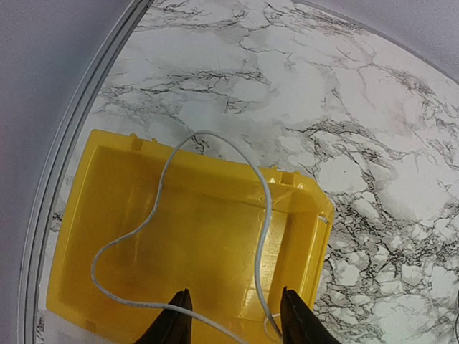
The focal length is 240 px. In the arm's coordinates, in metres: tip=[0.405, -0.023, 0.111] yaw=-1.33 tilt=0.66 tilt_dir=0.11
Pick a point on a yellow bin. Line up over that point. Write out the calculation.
Yellow bin: pixel (196, 246)
Going straight down, the gripper lands at: (223, 267)
Gap right in the image ≈ -0.022 m
Gap up in the image ≈ 0.018 m
Image right, in the arm's axes = (cos(yaw), sin(yaw)) = (cos(-1.33), sin(-1.33)) = (0.238, -0.971)
Image up, in the arm's axes = (-sin(yaw), cos(yaw)) = (0.971, 0.238)
Move = gap right * image right + gap up * image up = -0.022 * (0.238, -0.971) + 0.018 * (0.971, 0.238) = (0.012, 0.026) m
Goal = tip + move = (0.405, -0.023) + (0.012, 0.026) = (0.417, 0.003) m
Length of the move = sqrt(0.012^2 + 0.026^2) = 0.029 m
Lined up before moving (within 0.02 m)? 0.029 >= 0.02, so no
